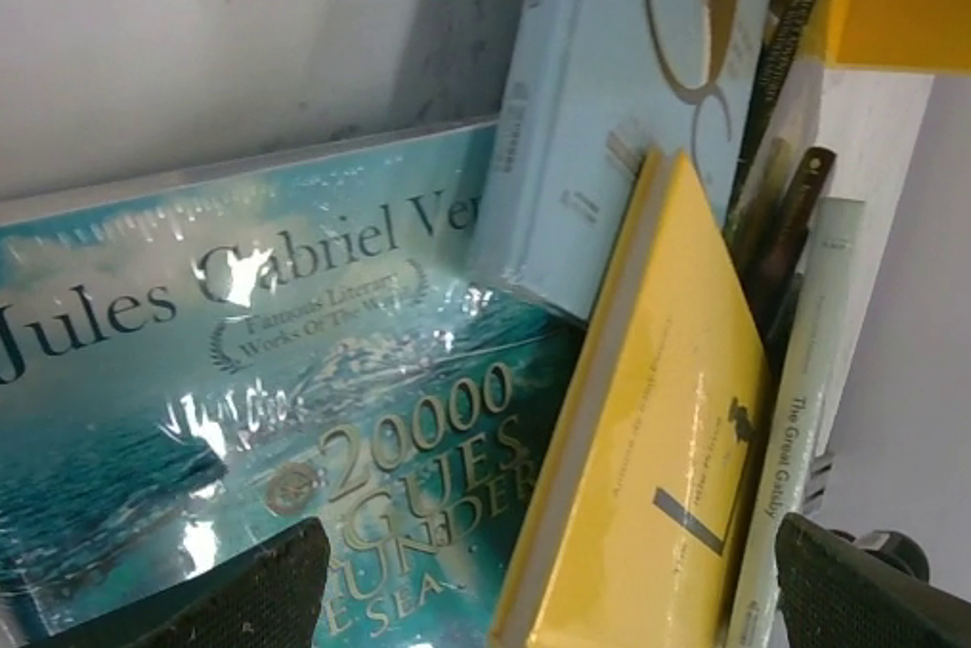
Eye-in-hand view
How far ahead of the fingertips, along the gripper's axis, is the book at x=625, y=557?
3 cm

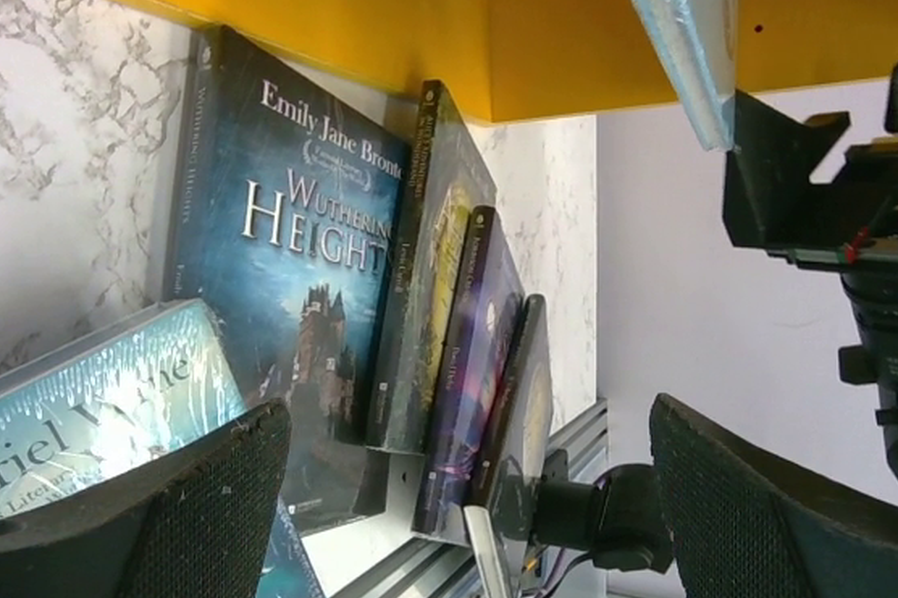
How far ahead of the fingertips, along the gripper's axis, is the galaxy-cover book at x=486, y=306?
20 cm

